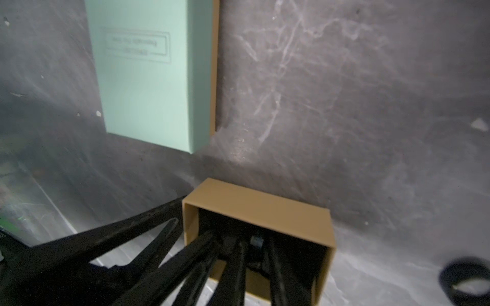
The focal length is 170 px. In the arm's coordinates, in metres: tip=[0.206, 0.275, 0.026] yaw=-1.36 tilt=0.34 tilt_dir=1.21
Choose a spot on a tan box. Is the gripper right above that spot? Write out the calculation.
Tan box: pixel (259, 211)
Going straight down, the gripper lands at: (255, 242)
Offset right in the image: about 0.003 m
Offset up in the image: about 0.021 m
Image right, in the arm's axes = (cos(yaw), sin(yaw)) = (cos(-1.36), sin(-1.36)) = (0.209, -0.978)
Image up, in the arm's axes = (-sin(yaw), cos(yaw)) = (0.978, 0.209)
Move = offset right * image right + offset up * image up = 0.003 * (0.209, -0.978) + 0.021 * (0.978, 0.209) = (0.021, 0.001) m
Target = tip + move = (0.206, 0.275) + (0.021, 0.001) = (0.227, 0.276) m
Length of the move = sqrt(0.021^2 + 0.001^2) = 0.021 m
Lined up (within 0.02 m)? 0.021 >= 0.02, so no
